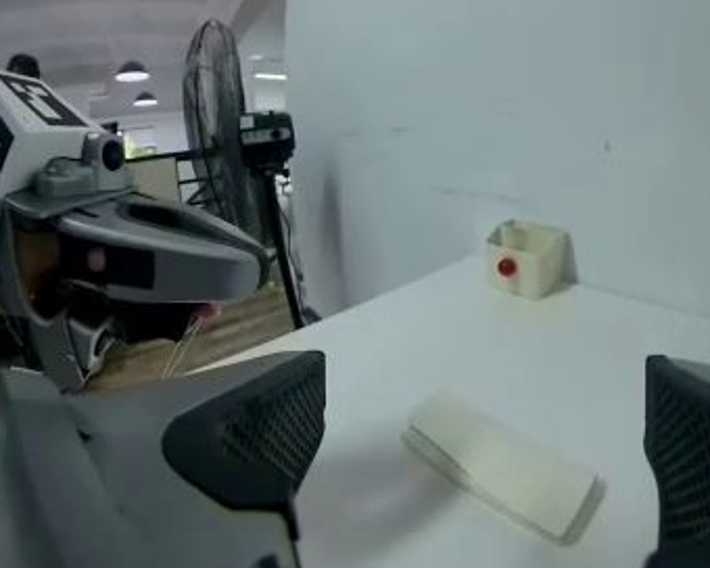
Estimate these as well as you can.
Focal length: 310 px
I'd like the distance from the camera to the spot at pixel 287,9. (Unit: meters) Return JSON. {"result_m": 1.386}
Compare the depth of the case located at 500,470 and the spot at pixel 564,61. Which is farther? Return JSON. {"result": "spot at pixel 564,61"}
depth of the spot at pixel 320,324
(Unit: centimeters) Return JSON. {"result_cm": 54.4}
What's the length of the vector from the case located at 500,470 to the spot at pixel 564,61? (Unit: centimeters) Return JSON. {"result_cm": 59.3}
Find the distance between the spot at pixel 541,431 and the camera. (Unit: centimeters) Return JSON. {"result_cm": 28.2}
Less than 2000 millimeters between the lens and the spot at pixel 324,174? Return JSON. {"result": true}
